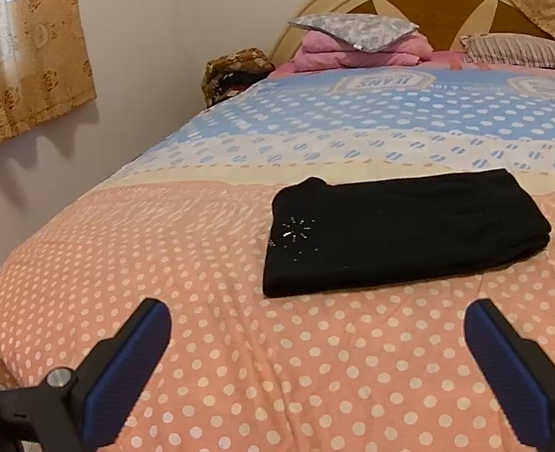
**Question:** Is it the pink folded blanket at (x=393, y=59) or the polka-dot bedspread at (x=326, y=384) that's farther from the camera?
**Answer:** It would be the pink folded blanket.

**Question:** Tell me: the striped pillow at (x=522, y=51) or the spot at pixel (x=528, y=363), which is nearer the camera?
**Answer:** The spot at pixel (x=528, y=363) is the nearer one.

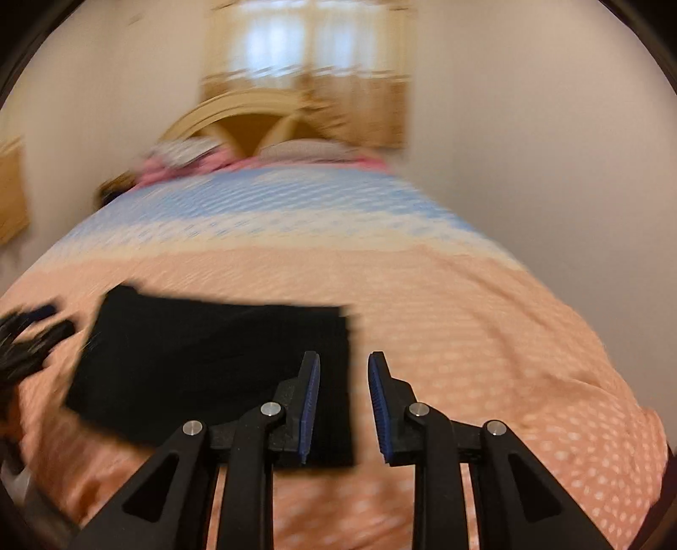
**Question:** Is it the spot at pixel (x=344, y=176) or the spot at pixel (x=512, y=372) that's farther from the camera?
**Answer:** It would be the spot at pixel (x=344, y=176).

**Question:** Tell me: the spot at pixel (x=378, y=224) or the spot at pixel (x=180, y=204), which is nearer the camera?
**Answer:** The spot at pixel (x=378, y=224) is the nearer one.

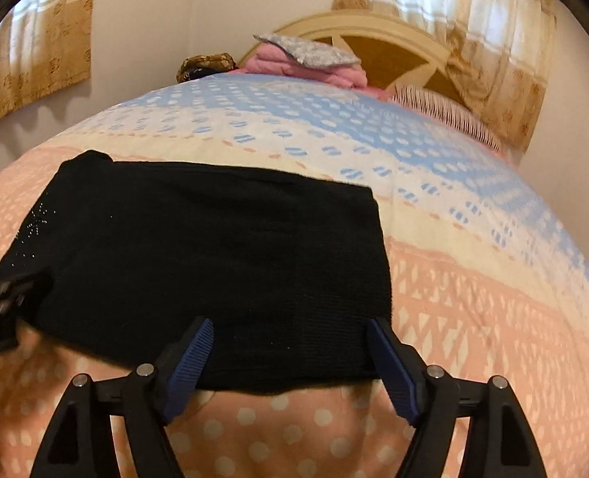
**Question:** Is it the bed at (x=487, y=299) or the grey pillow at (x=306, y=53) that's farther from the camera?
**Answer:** It would be the grey pillow.

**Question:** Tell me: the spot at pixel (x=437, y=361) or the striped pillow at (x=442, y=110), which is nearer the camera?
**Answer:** The spot at pixel (x=437, y=361) is the nearer one.

